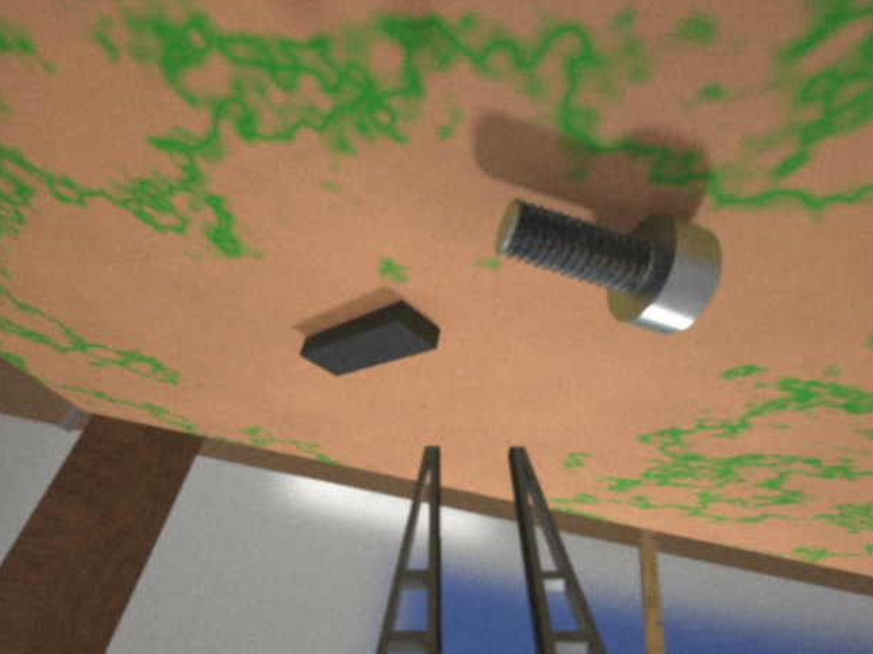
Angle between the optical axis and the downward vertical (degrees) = 59°
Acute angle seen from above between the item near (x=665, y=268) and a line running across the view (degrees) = 14°
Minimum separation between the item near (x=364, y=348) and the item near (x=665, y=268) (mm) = 64 mm
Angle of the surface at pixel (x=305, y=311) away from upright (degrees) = 90°
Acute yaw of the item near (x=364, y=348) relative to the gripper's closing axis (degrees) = 42°
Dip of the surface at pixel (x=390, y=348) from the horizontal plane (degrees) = 0°
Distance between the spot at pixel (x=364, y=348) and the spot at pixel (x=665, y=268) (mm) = 127 mm
